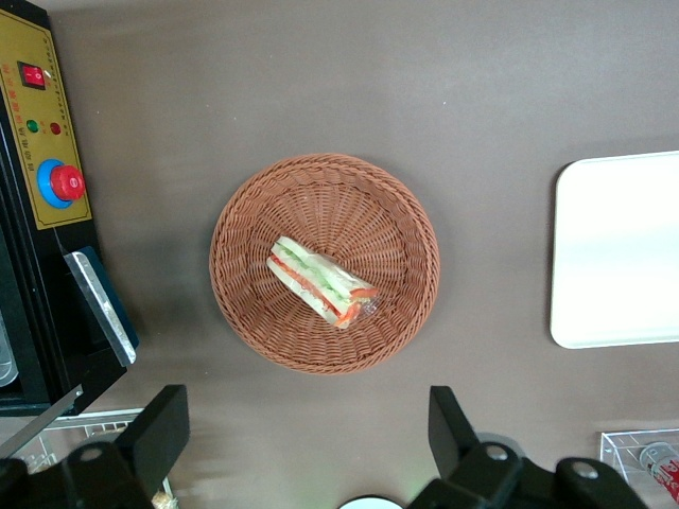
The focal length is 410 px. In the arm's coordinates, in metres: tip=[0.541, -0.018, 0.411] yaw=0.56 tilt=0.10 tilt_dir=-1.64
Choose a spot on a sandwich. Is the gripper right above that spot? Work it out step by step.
Sandwich: pixel (318, 280)
Going straight down, the gripper lands at: (347, 227)
Gap right in the picture ~ -0.032 m
Gap up in the picture ~ -0.049 m
Picture right, in the arm's axes = (cos(yaw), sin(yaw)) = (cos(0.56), sin(0.56)) = (0.847, 0.531)
Picture up, in the arm's axes = (-sin(yaw), cos(yaw)) = (-0.531, 0.847)
Move = gap right * picture right + gap up * picture up = -0.032 * (0.847, 0.531) + (-0.049) * (-0.531, 0.847) = (-0.001, -0.058) m
New position = tip + move = (0.541, -0.018) + (-0.001, -0.058) = (0.540, -0.076) m
Length of the move = sqrt((-0.001)**2 + (-0.058)**2) = 0.058 m
Lined up (within 0.02 m)? 0.058 >= 0.02, so no
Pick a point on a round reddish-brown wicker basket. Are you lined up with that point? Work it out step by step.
Round reddish-brown wicker basket: pixel (247, 217)
Going straight down, the gripper lands at: (347, 227)
Gap right in the picture ~ -0.130 m
Gap up in the picture ~ 0.017 m
Picture right, in the arm's axes = (cos(yaw), sin(yaw)) = (cos(0.56), sin(0.56)) = (0.847, 0.531)
Picture up, in the arm's axes = (-sin(yaw), cos(yaw)) = (-0.531, 0.847)
Move = gap right * picture right + gap up * picture up = -0.130 * (0.847, 0.531) + 0.017 * (-0.531, 0.847) = (-0.119, -0.055) m
New position = tip + move = (0.541, -0.018) + (-0.119, -0.055) = (0.422, -0.073) m
Length of the move = sqrt((-0.119)**2 + (-0.055)**2) = 0.131 m
Lined up (within 0.02 m)? 0.131 >= 0.02, so no
